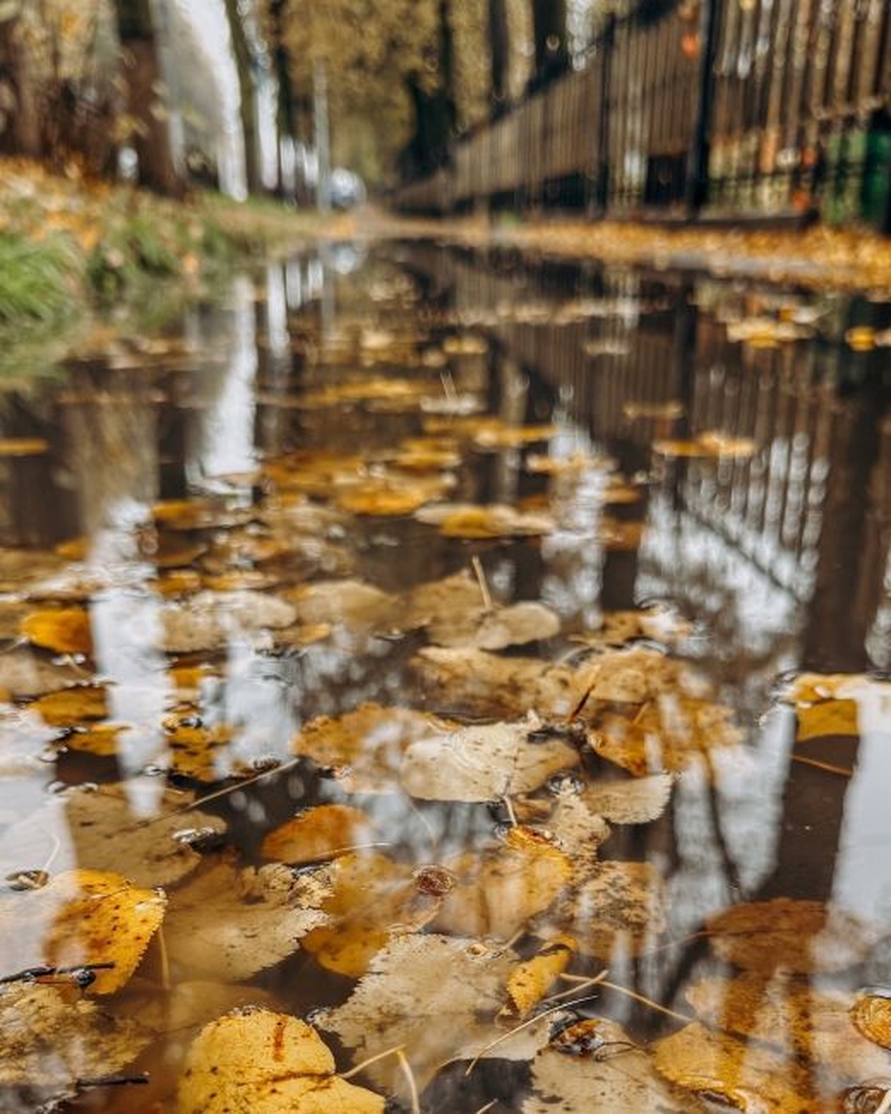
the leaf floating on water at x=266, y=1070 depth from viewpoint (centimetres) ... 39.0
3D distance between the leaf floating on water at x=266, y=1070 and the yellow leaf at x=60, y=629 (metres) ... 0.340
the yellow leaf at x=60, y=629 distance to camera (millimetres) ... 681
